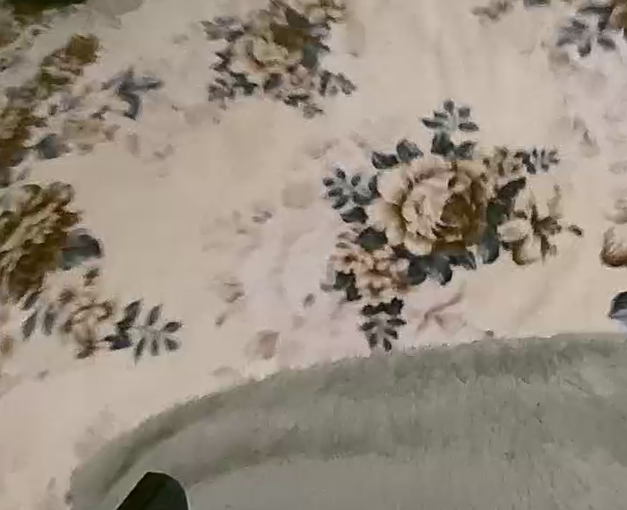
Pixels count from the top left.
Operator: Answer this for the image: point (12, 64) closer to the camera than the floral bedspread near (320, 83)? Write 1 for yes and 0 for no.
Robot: 0
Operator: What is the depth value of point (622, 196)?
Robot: Its depth is about 0.420 m.
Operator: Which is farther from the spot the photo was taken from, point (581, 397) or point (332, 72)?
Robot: Probably point (332, 72).
